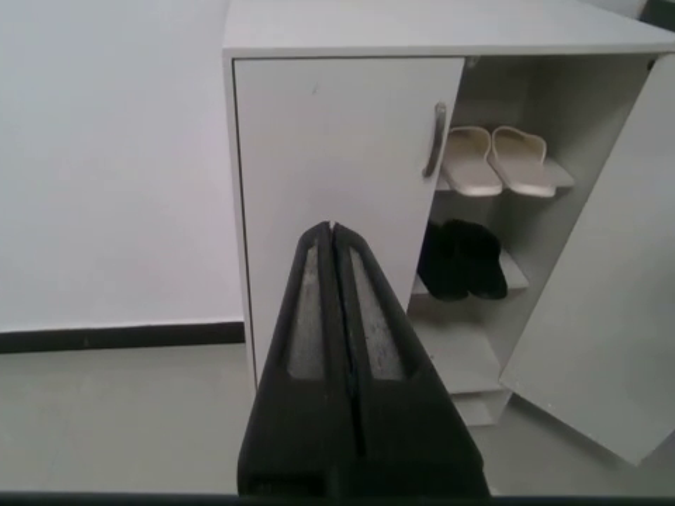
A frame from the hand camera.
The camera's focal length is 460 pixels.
Checking pixel <502, 411> against pixel <551, 139>, the farther from the camera turns out to be pixel <502, 411>.
From where the picture was taken, pixel <620, 256> is about 63.1 cm away.
The camera sees pixel <557, 62> at a depth of 69.3 cm.
The estimated depth of pixel <107, 367> from the camera is 95.1 cm.
Looking through the camera, pixel <183, 378> is about 95.1 cm away.
In camera coordinates, pixel <61, 293> has a depth of 88.0 cm.
